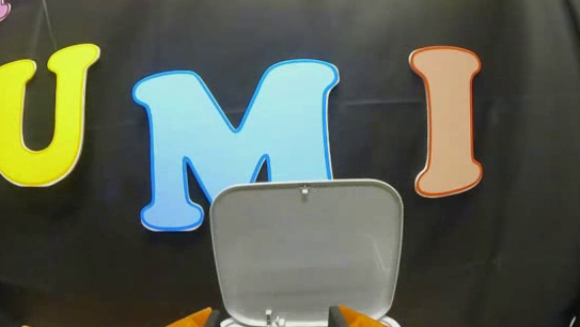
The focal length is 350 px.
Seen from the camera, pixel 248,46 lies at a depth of 0.530 m.
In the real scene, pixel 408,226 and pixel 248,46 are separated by 0.439 m, point to point.
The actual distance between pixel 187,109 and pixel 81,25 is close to 0.313 m.
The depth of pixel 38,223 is 0.536 m.
